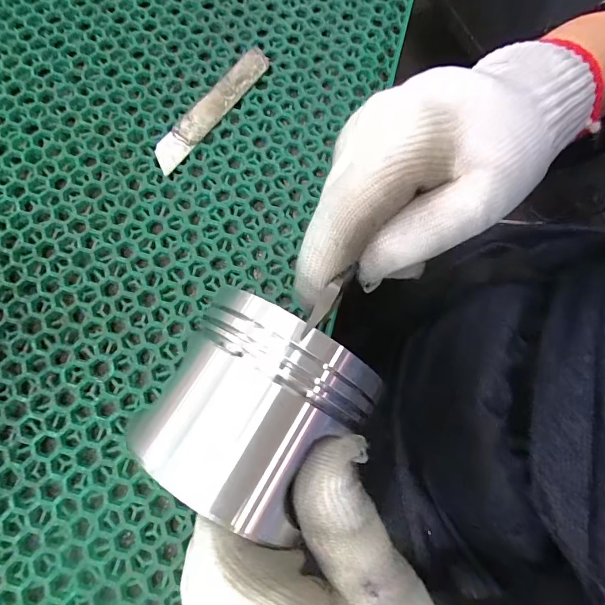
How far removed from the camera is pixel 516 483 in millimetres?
247

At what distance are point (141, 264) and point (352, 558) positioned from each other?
178mm

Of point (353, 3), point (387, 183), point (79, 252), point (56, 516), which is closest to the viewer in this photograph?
point (387, 183)

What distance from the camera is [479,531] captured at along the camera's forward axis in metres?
0.275

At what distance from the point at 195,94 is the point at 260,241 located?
11.0cm

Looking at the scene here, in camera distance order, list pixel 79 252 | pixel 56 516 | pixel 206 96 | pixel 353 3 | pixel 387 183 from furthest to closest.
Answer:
pixel 353 3 > pixel 206 96 > pixel 79 252 > pixel 56 516 > pixel 387 183

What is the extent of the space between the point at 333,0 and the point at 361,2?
0.019 meters

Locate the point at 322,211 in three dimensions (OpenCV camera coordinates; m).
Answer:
(0.007, -0.032, 0.136)

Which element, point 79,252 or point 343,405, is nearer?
point 343,405

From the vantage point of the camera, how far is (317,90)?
0.250 m

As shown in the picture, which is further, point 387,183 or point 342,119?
point 342,119

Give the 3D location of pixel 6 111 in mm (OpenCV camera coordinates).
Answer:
(-181, -117, 237)

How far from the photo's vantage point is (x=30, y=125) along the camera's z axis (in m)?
0.235

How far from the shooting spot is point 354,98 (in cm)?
24.9

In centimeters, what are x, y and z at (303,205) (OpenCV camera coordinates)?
(0.1, -5.7, 22.9)

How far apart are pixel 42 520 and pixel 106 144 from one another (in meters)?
0.205

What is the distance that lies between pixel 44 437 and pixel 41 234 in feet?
0.360

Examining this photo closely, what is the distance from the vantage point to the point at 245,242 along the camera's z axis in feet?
0.736

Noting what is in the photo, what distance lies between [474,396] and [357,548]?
181mm

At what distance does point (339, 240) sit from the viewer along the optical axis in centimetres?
13.2

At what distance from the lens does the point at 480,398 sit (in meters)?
0.270

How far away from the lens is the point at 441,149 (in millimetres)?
133

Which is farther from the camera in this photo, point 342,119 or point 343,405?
point 342,119
